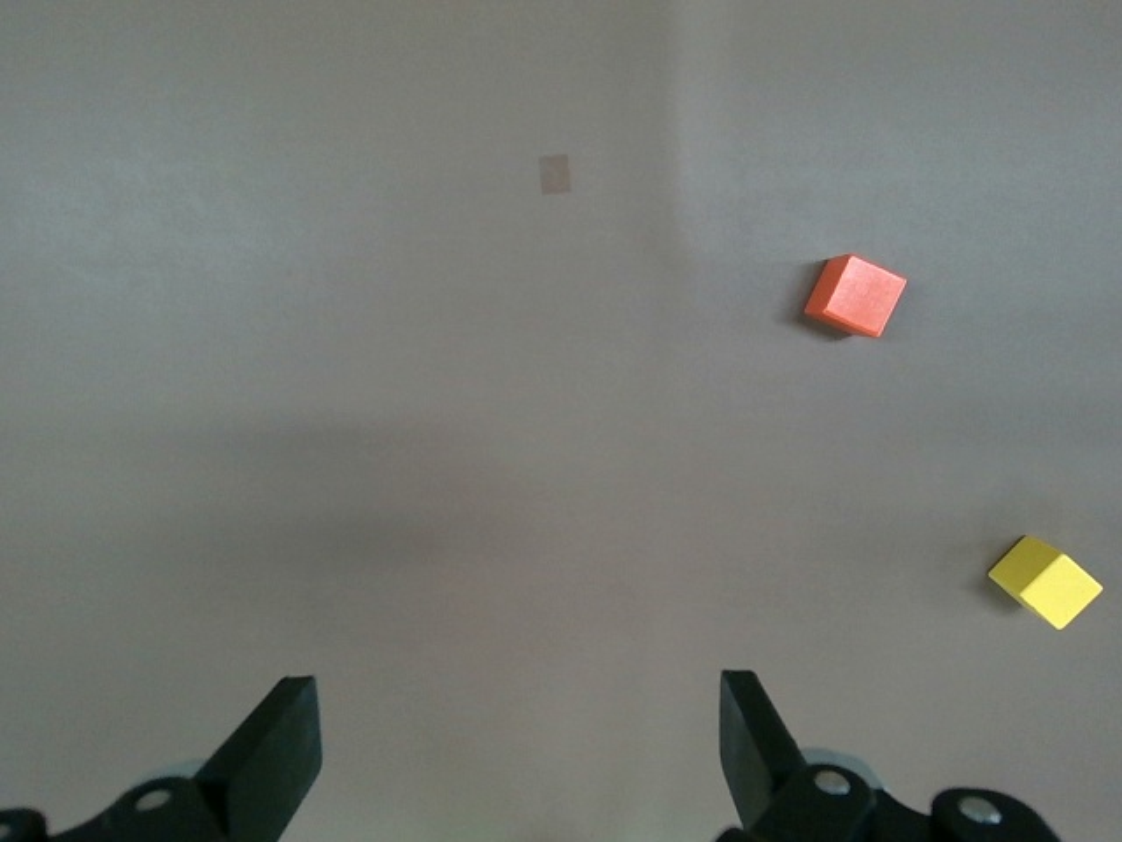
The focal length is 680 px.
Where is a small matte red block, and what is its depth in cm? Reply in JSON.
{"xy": [854, 297], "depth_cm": 51.8}
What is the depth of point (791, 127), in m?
0.535
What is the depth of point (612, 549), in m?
0.602
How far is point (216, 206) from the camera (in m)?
0.552
